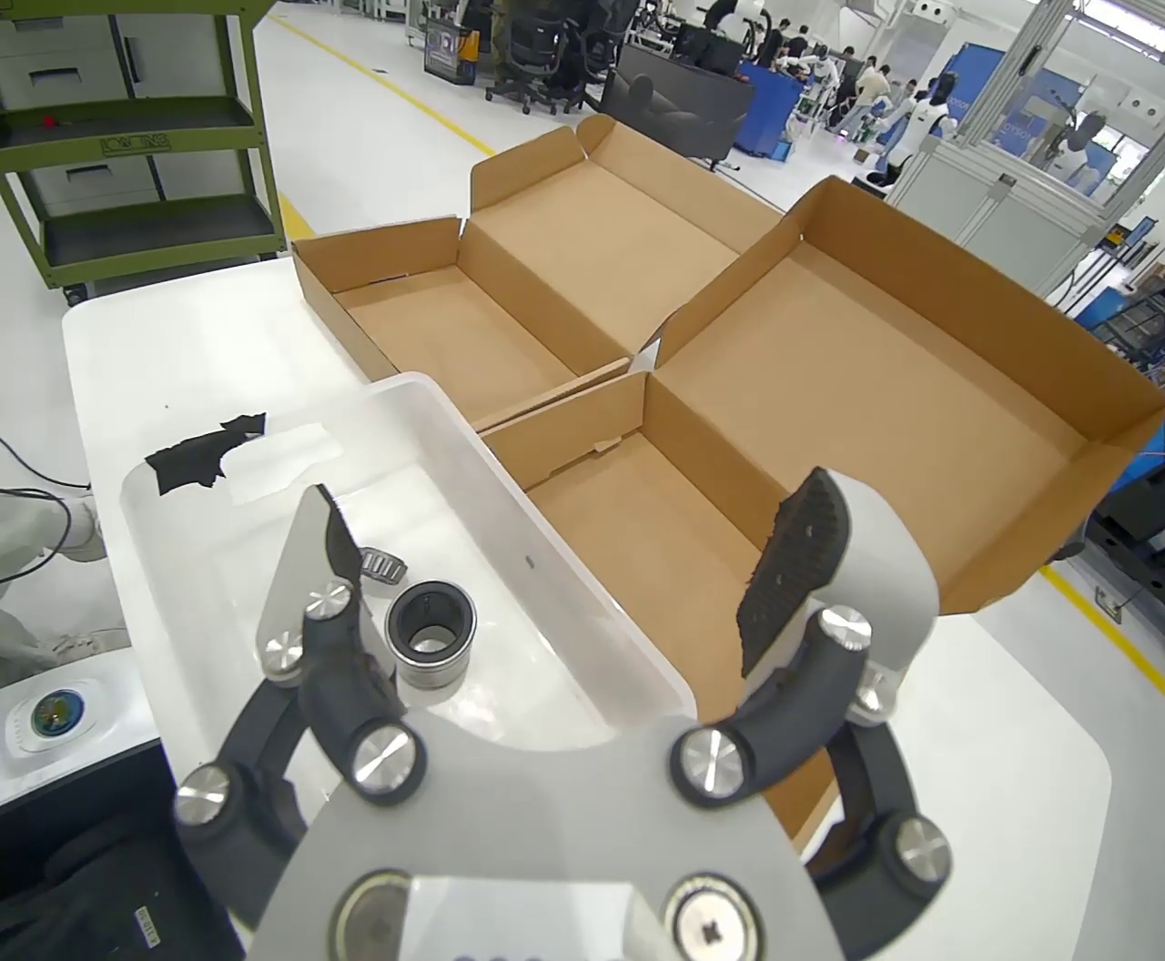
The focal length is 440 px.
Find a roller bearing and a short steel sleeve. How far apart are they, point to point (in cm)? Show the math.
Roller bearing: at (381, 564), depth ≈ 29.5 cm
Short steel sleeve: at (432, 633), depth ≈ 28.9 cm
Gap in the image plane ≈ 5.8 cm
Depth gap = 29.5 - 28.9 = 0.6 cm
Total distance = √(gap in the image plane² + depth gap²) = √(5.8² + 0.6²) = 5.8 cm
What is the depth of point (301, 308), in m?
0.479
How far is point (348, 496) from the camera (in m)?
0.355
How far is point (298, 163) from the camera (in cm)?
182.7
